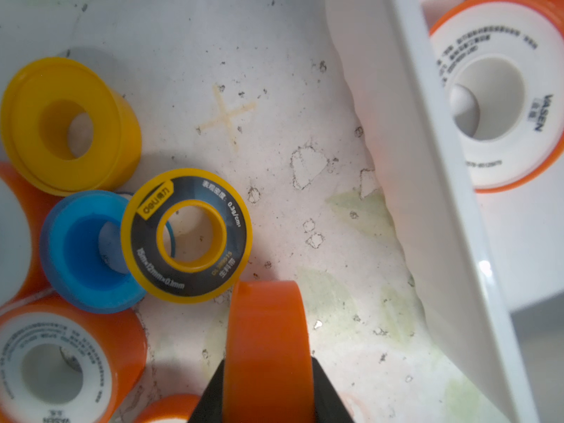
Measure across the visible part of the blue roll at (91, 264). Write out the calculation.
True size ≈ 5.2 cm
Endpoints: (77, 193), (101, 313)
Size in pixels = √((101 - 77)² + (313 - 193)²) = 122 px
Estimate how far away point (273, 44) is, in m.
0.12
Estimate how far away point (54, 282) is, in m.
0.11
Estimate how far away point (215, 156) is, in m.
0.12
